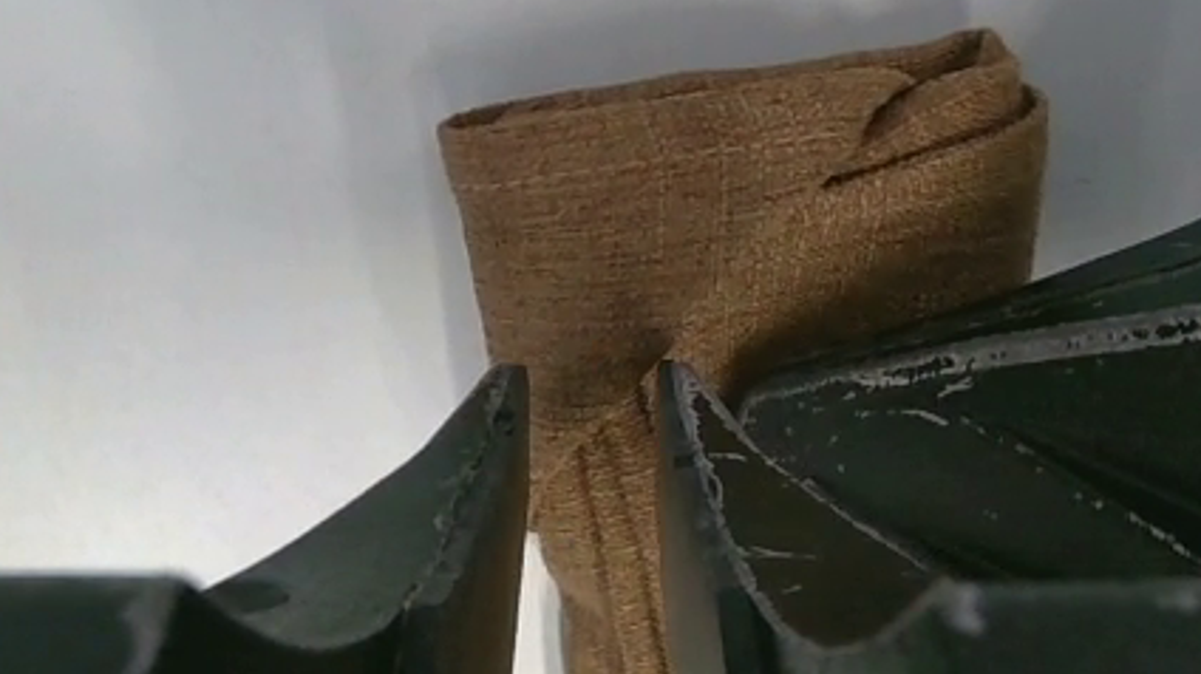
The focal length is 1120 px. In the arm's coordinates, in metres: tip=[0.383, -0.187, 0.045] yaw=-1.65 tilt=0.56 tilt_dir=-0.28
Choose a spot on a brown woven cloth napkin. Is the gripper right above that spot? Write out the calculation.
Brown woven cloth napkin: at (720, 222)
Going straight down, the gripper lands at: (571, 343)
Gap right in the picture ≈ 0.021 m
Gap up in the picture ≈ 0.019 m
Picture right, in the arm's axes = (cos(yaw), sin(yaw)) = (cos(-1.65), sin(-1.65)) = (-0.079, -0.997)
Picture up, in the arm's axes = (-sin(yaw), cos(yaw)) = (0.997, -0.079)
Move = gap right * picture right + gap up * picture up = 0.021 * (-0.079, -0.997) + 0.019 * (0.997, -0.079) = (0.017, -0.022) m
New position = tip + move = (0.383, -0.187) + (0.017, -0.022) = (0.400, -0.209) m
Distance to move = sqrt(0.017^2 + (-0.022)^2) = 0.028 m
Lined up (within 0.02 m)? 0.028 >= 0.02, so no
